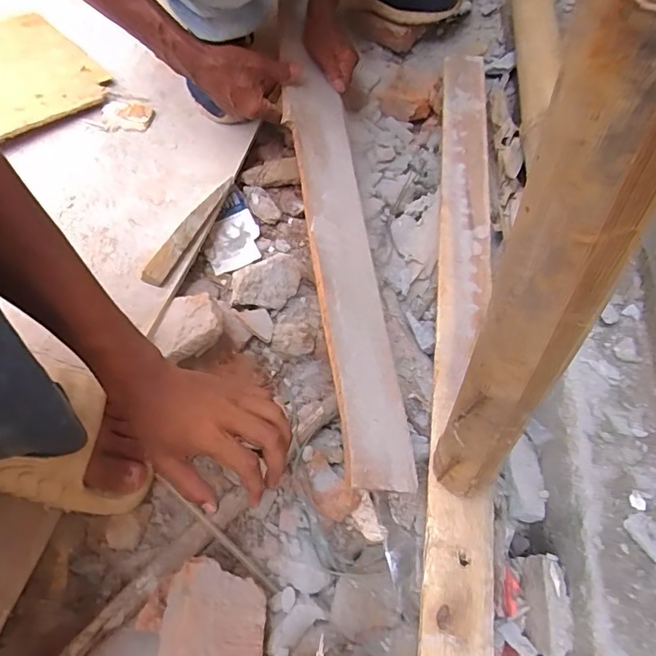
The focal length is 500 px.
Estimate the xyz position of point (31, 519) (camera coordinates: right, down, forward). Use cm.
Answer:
(-27.1, 17.5, 45.8)

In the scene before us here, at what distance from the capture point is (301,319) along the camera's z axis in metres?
0.641

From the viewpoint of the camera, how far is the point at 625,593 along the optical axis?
1.316 ft

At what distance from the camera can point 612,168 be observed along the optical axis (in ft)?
0.538

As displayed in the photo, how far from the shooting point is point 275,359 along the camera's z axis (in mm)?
623

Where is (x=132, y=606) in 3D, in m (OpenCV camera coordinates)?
(-0.178, 0.254, 0.458)

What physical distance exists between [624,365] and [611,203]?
0.387 meters

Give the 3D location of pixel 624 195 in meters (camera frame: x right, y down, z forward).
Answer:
(0.101, -0.045, 0.171)

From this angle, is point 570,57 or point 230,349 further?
point 230,349

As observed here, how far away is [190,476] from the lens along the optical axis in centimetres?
39.8

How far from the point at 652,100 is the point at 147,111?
2.383 ft

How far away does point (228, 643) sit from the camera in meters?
0.416

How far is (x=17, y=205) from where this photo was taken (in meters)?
0.363

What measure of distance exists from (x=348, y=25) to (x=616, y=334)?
26.35 inches

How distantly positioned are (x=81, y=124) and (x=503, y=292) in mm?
684

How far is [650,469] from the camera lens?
0.446m

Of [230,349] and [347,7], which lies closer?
[230,349]

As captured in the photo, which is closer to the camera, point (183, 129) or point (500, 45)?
point (183, 129)

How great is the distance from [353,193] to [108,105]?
1.302ft

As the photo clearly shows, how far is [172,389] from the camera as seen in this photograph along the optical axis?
1.306 feet

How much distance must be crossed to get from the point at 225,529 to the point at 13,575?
184 millimetres

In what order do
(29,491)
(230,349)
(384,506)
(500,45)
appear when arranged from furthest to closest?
(500,45) > (230,349) > (384,506) > (29,491)

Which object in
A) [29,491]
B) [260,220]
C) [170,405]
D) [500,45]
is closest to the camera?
[170,405]
